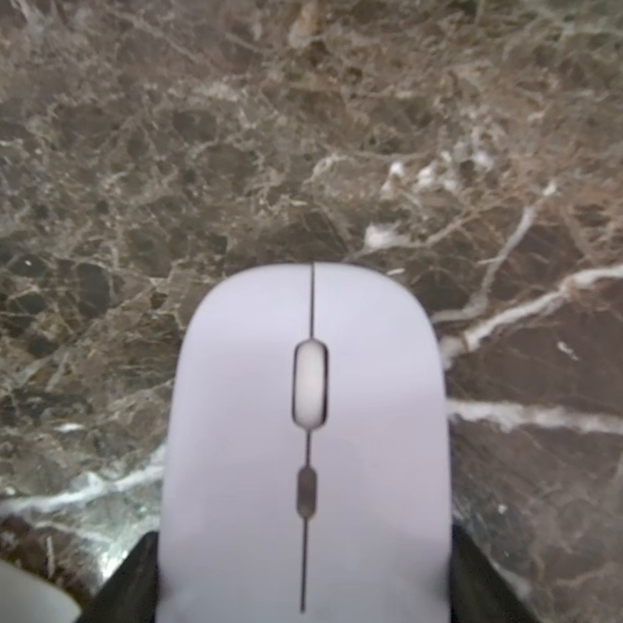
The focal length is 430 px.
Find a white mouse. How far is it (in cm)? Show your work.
Position in the image: (305, 534)
Opposite edges: (164, 478), (449, 478)
Size in pixels = 449 - 164 = 285 px
Actual size ≈ 5.5 cm
Distance = focal length · actual size / size in pixels = 430 · 5.5 / 285 = 8.3 cm
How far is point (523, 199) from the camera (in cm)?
11.4
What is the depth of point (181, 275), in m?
0.114
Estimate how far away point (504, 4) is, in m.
0.114
